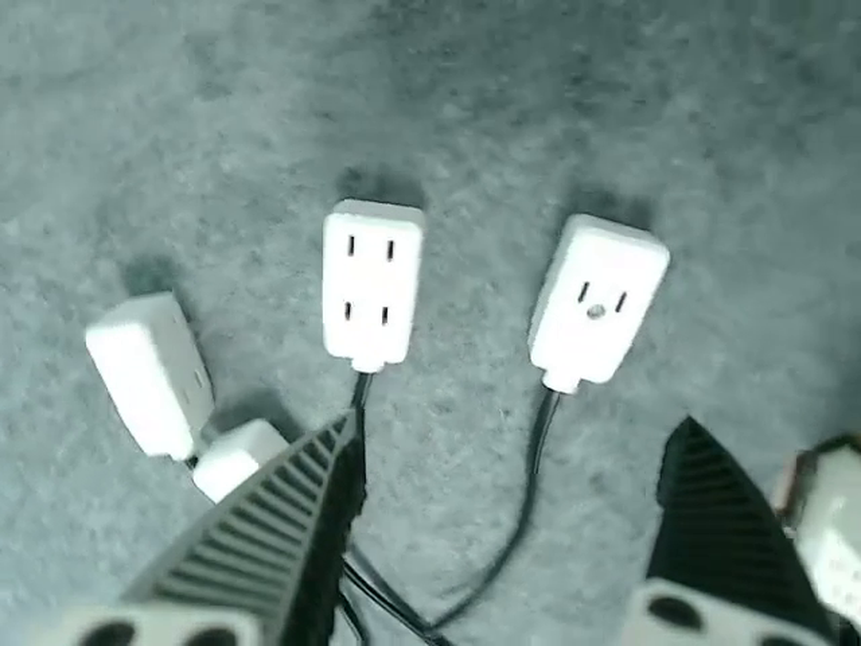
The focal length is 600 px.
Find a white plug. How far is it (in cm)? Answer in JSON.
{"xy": [608, 268], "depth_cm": 18.3}
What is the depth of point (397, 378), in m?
0.224
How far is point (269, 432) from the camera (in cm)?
22.3
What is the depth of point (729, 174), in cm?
19.0
